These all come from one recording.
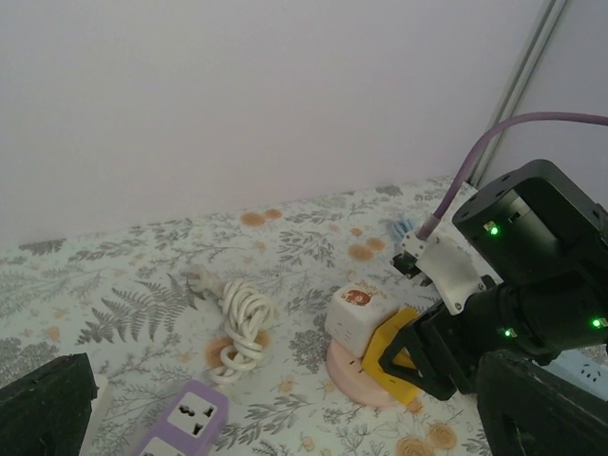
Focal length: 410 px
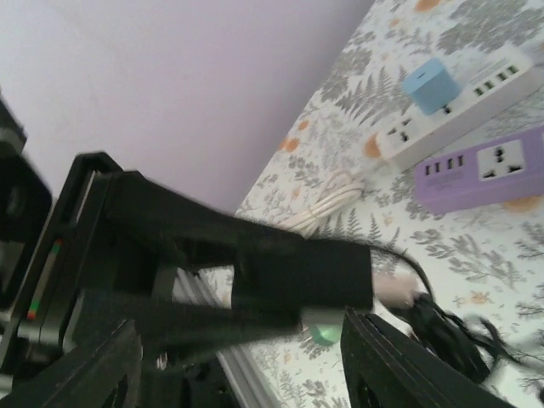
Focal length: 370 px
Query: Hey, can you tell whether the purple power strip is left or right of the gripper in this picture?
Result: right
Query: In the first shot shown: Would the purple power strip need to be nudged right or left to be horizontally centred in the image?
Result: right
